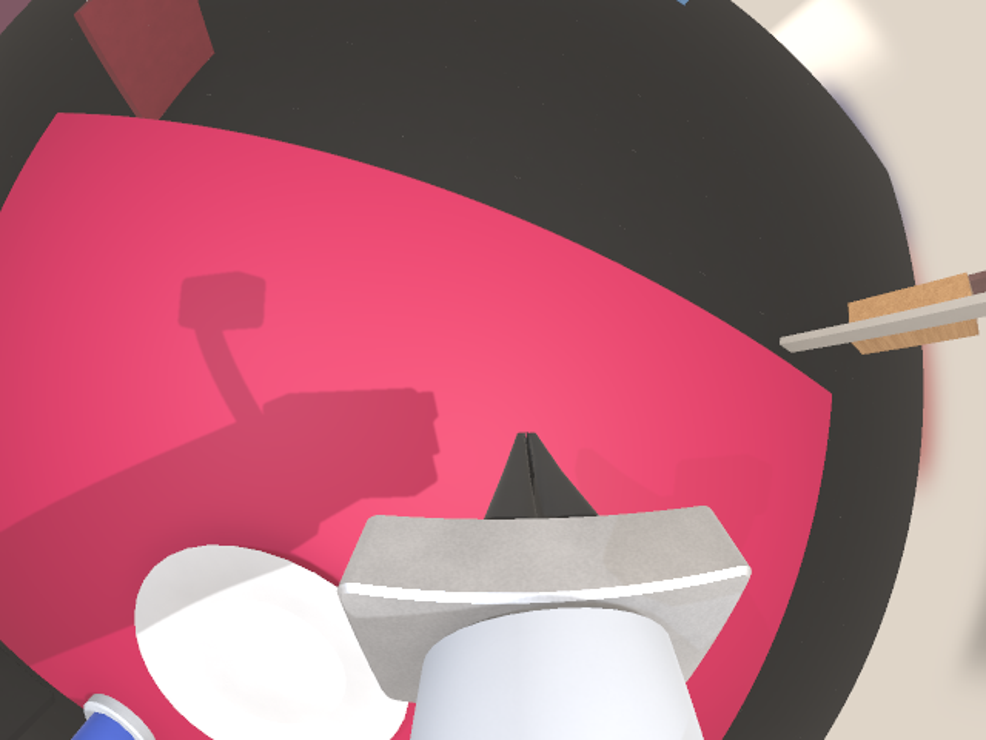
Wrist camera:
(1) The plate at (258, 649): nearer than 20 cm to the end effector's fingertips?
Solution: no
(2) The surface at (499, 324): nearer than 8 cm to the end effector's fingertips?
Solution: no
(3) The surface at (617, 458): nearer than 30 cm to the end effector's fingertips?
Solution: yes
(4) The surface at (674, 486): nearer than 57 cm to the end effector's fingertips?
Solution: yes
